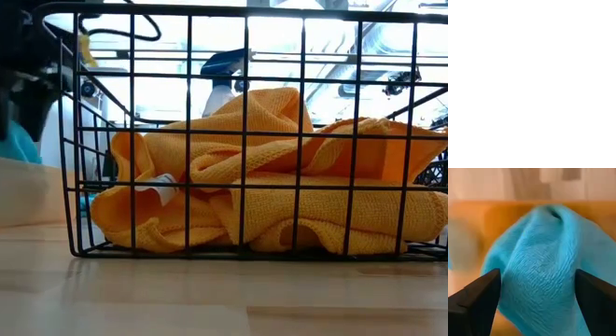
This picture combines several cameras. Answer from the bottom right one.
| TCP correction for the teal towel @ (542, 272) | 2 millimeters right, then 5 millimeters up |
